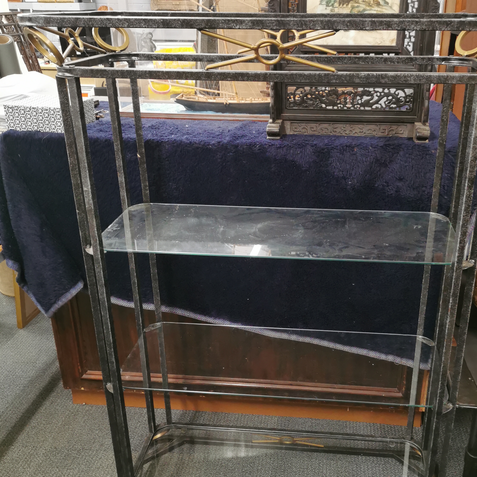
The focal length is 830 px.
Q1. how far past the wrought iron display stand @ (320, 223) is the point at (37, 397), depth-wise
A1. Approx. 89 cm

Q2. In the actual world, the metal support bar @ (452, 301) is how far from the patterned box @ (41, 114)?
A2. Approx. 145 cm

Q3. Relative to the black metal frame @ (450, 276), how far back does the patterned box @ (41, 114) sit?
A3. Approx. 36 cm

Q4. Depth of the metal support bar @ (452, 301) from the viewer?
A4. Approx. 229 cm

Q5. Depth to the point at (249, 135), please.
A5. Approx. 270 cm

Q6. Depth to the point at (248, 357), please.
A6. Approx. 287 cm

